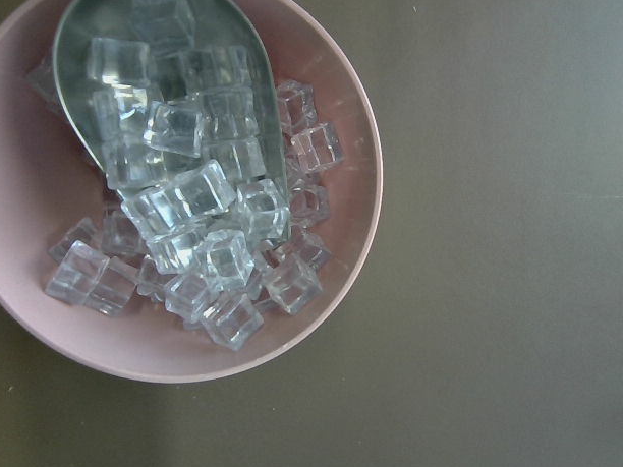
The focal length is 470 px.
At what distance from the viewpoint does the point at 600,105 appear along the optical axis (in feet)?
1.14

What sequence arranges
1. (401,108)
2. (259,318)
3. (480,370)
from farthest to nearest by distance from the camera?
(480,370) → (401,108) → (259,318)

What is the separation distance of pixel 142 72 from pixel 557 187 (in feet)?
0.97

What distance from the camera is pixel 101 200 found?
29.7 cm

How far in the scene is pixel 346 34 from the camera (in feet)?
1.05

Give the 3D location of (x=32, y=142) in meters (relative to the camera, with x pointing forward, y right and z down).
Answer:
(0.252, -0.149, -0.049)

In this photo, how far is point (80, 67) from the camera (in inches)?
8.64

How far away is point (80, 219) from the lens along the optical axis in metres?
0.29

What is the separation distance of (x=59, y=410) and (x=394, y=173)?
0.28m

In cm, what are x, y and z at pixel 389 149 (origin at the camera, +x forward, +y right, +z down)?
(33.2, 5.5, -6.0)

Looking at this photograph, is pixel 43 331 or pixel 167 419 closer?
pixel 43 331

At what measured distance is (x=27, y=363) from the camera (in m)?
0.32

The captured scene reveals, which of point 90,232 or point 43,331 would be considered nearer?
point 43,331

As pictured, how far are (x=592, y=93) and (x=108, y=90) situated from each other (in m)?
0.33

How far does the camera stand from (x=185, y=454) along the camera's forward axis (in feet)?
1.10

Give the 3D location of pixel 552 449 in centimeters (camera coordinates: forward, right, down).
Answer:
(37.2, 19.2, 17.2)

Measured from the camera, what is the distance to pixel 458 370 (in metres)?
0.36

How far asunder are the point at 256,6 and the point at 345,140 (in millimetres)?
82

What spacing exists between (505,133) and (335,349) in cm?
20.0

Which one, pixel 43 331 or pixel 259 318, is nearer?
pixel 43 331

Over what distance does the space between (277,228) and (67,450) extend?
0.756 feet

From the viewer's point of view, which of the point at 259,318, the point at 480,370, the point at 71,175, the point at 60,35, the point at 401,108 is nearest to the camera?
the point at 60,35

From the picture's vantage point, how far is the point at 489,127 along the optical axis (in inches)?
13.36
